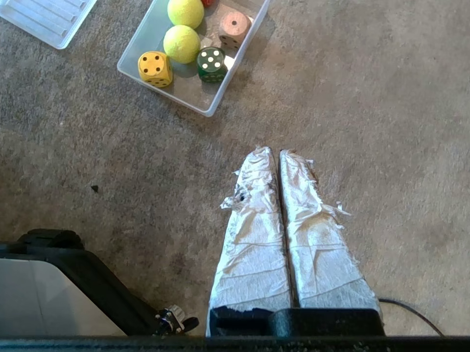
I need the width of the yellow die near column 155, row 69. Reply in plain English.
Around 5.7cm across.
